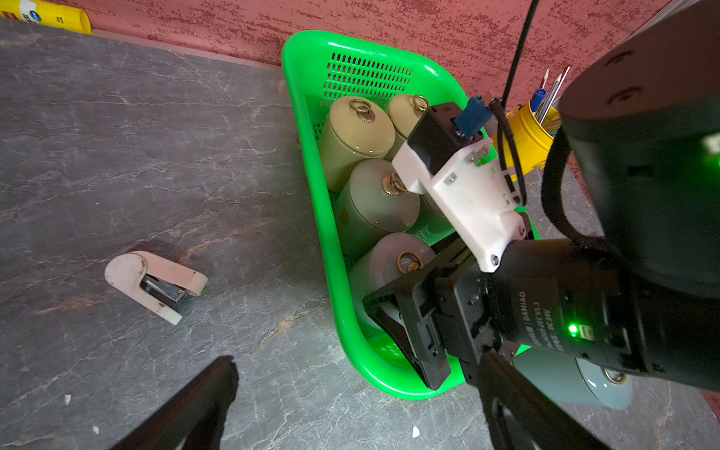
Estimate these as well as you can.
1. How much is the distance from the beige stapler @ (x=156, y=284) to the mauve-grey tea canister @ (x=390, y=257)?
19.9 cm
2. Tell me how far it is between the surface at (x=492, y=260) and the surface at (x=143, y=107).
38.9 cm
3. Need to know the nearer one: the mauve-grey tea canister @ (x=390, y=257) or the surface at (x=567, y=323).
The surface at (x=567, y=323)
4. Compare the depth of the beige stapler @ (x=156, y=284) and the surface at (x=94, y=156). Which is farther?
The surface at (x=94, y=156)
5. distance from camera to the surface at (x=364, y=388)?
25.9 cm
6. is the surface at (x=143, y=107) further away than 10 cm from cam
(Y/N)
Y
7. What's the camera depth reading for the surface at (x=492, y=260)?
14.4 cm
8. How far is it from the surface at (x=219, y=216) over to the surface at (x=567, y=323)?
29.8 cm
